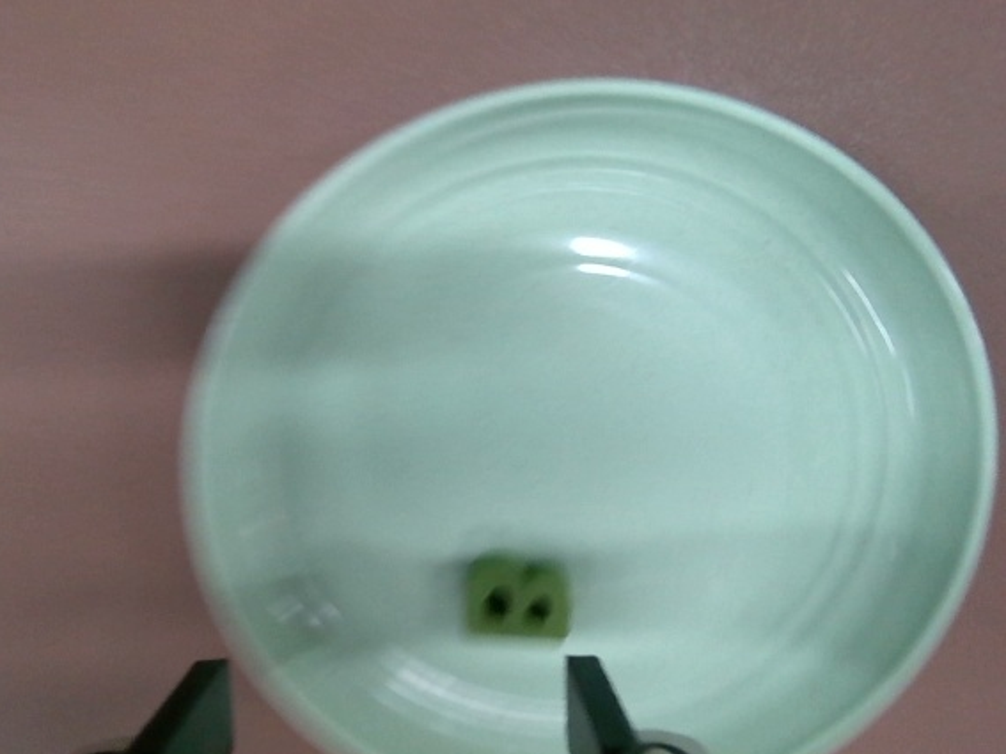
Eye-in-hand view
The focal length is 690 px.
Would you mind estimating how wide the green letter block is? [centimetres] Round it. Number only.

3

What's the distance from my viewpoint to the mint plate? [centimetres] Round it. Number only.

18

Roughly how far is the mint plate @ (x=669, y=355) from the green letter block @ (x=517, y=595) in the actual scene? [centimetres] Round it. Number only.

8

